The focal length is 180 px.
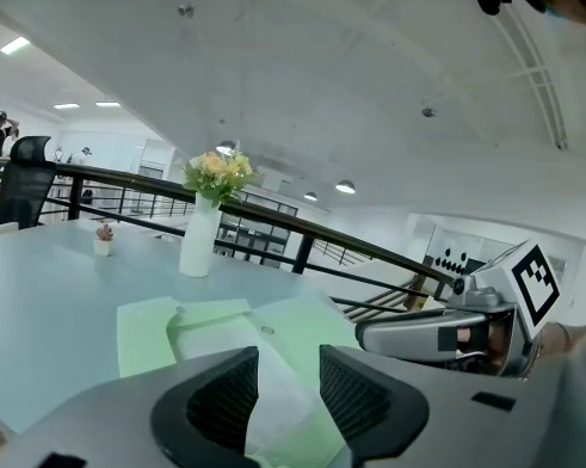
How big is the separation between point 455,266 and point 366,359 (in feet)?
18.205

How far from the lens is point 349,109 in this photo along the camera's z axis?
9.284 feet

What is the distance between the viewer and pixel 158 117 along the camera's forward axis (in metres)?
2.850

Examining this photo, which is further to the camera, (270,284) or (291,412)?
(270,284)

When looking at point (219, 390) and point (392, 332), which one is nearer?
point (219, 390)

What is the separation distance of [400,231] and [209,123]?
5462 mm

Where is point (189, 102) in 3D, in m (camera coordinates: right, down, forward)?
(-2.086, -2.773, 3.037)

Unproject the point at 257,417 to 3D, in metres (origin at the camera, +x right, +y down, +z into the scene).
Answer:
(-0.043, 0.217, 0.149)

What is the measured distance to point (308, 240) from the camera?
101.5 centimetres

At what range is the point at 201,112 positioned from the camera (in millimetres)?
3603

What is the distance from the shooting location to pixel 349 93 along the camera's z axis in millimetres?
2549

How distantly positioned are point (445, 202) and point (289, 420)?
4.413 m

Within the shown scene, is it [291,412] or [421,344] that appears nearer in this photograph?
[421,344]

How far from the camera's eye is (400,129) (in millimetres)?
2644

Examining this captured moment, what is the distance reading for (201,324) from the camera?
0.278 meters

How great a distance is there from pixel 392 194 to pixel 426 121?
2.069 metres

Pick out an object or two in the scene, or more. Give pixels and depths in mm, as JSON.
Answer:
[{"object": "folder", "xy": [296, 320], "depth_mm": 424}]

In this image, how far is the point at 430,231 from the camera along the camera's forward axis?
4.119 meters
